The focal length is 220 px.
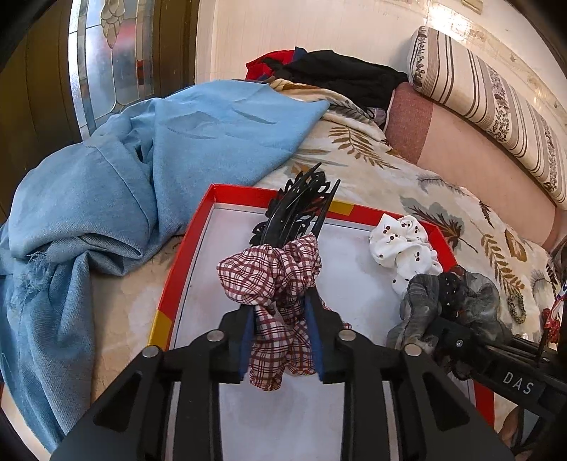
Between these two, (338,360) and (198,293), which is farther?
(198,293)

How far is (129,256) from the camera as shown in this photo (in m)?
0.132

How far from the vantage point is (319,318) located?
0.293 ft

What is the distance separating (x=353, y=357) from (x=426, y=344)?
8.6cm

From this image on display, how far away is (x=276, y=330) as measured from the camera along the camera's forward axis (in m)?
0.094

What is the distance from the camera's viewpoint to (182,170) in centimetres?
21.0

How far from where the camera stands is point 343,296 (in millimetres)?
165

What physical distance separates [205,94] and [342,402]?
575mm

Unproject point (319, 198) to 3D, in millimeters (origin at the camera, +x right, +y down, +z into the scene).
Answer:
(30, -31, 172)

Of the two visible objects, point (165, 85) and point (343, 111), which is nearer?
point (343, 111)

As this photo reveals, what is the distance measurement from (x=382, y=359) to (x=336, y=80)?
66.9cm

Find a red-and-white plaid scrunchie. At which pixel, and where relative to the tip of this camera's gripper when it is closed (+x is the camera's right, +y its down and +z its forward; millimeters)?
(269, 270), offset (-6, -19, -24)

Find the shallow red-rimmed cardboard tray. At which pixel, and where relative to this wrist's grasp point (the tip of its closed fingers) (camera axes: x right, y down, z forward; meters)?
[248,190], offset (-0.030, -0.078, 0.062)

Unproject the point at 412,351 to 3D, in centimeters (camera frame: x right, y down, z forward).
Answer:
(4.8, 4.2, 6.1)

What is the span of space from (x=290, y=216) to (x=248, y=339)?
97mm

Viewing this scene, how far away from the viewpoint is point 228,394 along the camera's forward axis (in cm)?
10.6

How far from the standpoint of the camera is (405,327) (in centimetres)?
11.9

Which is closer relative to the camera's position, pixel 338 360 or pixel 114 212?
pixel 338 360

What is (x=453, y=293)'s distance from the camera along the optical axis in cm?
12.1
